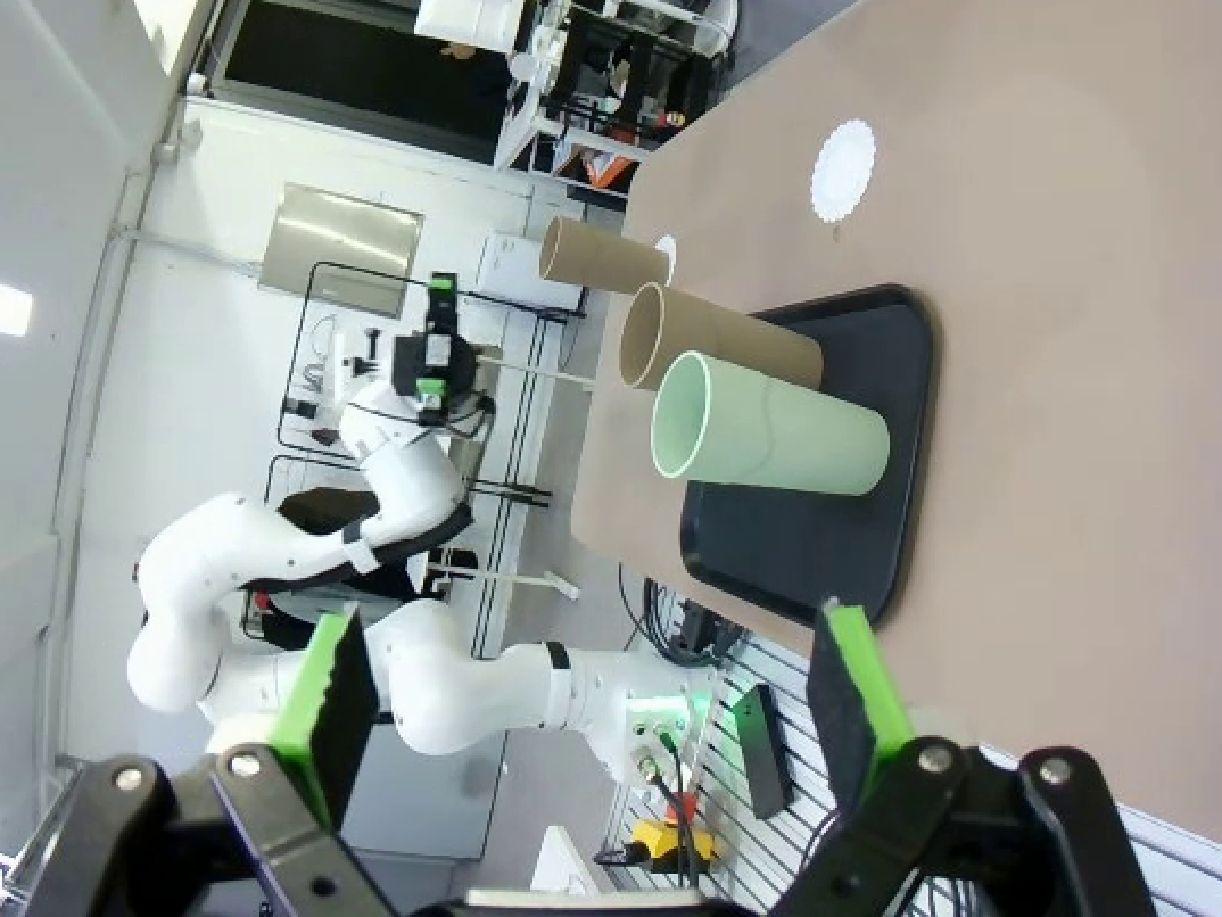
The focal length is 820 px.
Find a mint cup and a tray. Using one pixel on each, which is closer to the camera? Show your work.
Mint cup: pixel (731, 426), depth ≈ 51.0 cm
Tray: pixel (786, 551), depth ≈ 66.4 cm
Depths: 51.0 < 66.4
Answer: mint cup
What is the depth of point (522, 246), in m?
4.555
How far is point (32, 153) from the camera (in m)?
2.675
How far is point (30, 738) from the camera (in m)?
3.458
